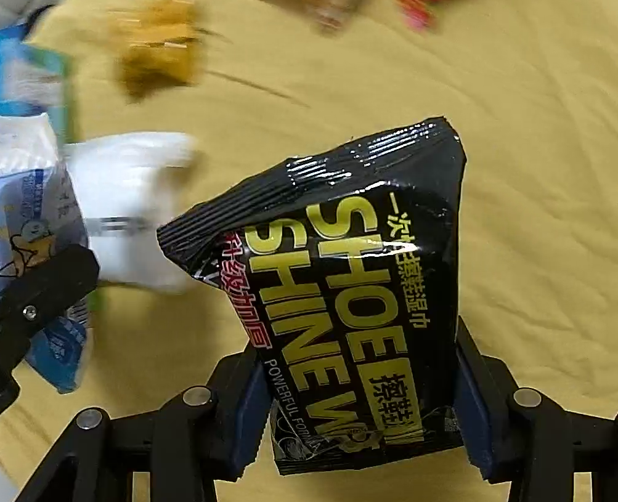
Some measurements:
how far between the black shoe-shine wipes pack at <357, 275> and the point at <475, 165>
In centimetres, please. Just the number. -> 11.1
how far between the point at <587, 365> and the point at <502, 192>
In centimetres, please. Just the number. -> 10.4
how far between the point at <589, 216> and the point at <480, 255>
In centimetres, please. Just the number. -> 5.9
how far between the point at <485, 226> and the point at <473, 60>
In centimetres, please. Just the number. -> 8.3
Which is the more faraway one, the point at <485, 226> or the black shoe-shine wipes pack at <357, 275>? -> point at <485, 226>
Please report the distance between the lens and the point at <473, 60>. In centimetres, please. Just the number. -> 15.6
